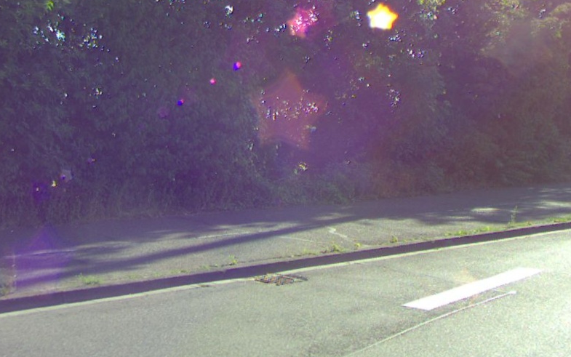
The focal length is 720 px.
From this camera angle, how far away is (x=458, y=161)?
20571mm

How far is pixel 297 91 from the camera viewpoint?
79.6 ft

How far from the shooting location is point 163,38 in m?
11.9

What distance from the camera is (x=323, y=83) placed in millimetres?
20505

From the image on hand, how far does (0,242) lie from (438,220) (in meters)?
7.17

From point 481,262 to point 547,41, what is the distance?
14138 millimetres

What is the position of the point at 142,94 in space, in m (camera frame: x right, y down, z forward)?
(-2.35, -1.34, 11.73)

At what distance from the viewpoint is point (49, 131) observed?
10.2m

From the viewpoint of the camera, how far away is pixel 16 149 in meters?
9.88

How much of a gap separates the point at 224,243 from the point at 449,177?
1188cm

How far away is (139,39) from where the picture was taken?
11.6m

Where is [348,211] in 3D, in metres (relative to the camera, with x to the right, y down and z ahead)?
(1.01, 0.55, 13.01)

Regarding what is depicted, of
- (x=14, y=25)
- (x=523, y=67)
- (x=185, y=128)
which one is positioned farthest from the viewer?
(x=523, y=67)

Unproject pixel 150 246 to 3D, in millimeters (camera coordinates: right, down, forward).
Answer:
(-1614, 797, 8647)

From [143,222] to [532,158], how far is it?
48.3ft

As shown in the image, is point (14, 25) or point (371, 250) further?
point (371, 250)

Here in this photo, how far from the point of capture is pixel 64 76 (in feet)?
32.3

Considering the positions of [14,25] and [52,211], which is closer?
[14,25]

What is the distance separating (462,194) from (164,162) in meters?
7.79

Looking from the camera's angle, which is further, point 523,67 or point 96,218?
point 523,67

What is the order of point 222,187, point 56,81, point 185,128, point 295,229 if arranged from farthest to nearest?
point 222,187 → point 185,128 → point 295,229 → point 56,81

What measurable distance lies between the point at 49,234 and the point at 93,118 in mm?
2690

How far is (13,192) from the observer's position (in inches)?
402
